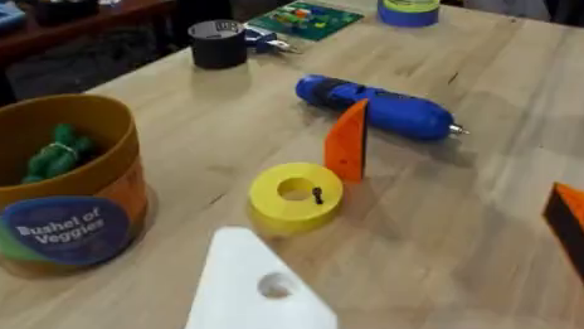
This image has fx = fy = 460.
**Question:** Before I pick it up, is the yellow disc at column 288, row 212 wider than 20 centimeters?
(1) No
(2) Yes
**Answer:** 1

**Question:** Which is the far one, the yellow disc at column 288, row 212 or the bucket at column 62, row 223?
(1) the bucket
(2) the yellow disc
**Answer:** 2

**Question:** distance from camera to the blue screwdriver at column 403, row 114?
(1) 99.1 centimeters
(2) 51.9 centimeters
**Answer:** 2

